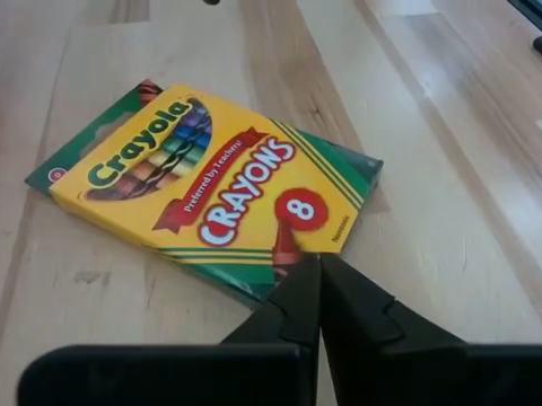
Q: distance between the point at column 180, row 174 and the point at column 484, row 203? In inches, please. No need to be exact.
Estimated: 4 inches.
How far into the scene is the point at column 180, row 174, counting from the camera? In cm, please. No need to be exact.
Estimated at 13 centimetres.
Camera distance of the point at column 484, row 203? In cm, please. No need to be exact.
I'd say 13 centimetres.
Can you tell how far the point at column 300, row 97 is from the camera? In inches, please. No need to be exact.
That's 6 inches.
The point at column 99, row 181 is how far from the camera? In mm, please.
129 millimetres.
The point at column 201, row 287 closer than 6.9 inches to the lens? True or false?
true
